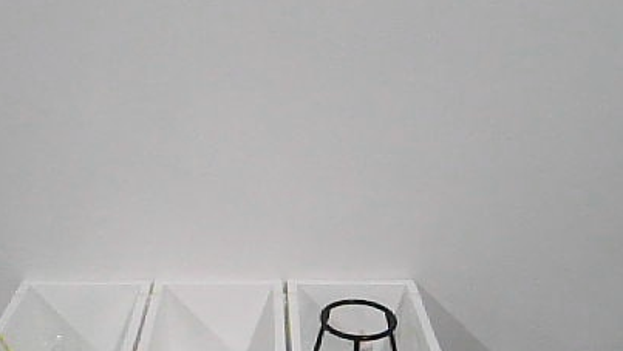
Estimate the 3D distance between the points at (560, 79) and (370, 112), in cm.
21.0
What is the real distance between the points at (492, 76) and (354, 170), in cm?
17.9
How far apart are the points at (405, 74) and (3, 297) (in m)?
0.54
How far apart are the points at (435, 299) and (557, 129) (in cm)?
24.0
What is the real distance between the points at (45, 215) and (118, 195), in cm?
8.8
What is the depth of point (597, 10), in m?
0.79
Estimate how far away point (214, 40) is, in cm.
80.1
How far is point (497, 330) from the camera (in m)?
0.95
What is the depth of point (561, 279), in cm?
92.5
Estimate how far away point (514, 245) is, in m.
0.90
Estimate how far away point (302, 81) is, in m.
0.82
